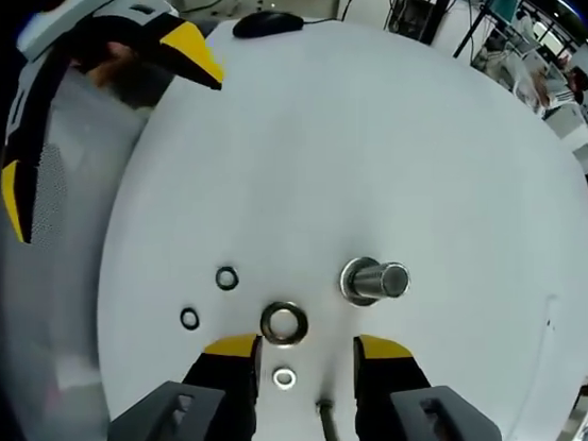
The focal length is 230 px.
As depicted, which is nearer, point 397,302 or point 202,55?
point 202,55

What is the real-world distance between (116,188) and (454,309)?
1.186ft

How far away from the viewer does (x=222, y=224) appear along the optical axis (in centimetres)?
17.5

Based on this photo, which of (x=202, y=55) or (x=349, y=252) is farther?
(x=349, y=252)

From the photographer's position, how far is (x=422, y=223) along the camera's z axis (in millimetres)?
174

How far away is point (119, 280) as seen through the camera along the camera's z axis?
0.16m

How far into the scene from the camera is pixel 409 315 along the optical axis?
0.502ft

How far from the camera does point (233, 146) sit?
0.643 feet

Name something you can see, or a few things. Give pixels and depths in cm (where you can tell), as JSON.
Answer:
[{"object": "large washer", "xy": [285, 321], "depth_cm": 15.4}, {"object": "black mouse", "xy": [270, 22]}, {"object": "thin small bolt", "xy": [324, 426], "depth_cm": 10.4}, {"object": "large bolt", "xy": [374, 280], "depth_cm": 10.8}]

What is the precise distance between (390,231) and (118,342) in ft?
0.90

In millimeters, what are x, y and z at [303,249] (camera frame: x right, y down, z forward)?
(7, 22, 169)

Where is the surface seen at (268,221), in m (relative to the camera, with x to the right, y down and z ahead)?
(-0.020, 0.001, 0.175)

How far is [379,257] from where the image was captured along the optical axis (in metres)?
0.17

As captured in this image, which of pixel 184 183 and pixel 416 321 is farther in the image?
pixel 184 183

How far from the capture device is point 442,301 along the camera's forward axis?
0.508 feet

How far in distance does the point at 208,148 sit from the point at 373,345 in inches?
8.01

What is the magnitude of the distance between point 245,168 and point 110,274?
171mm

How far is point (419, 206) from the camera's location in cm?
17.8
